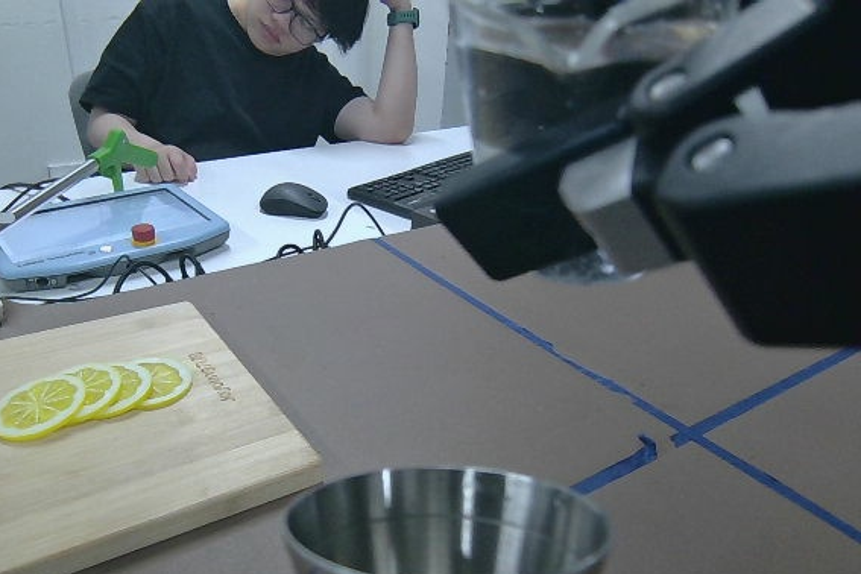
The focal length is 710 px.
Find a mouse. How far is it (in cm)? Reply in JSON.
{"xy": [289, 198], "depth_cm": 108.7}
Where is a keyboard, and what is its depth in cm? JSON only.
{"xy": [407, 193], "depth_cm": 115.3}
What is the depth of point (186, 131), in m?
1.413
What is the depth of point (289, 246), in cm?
79.6
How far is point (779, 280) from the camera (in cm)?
7.9
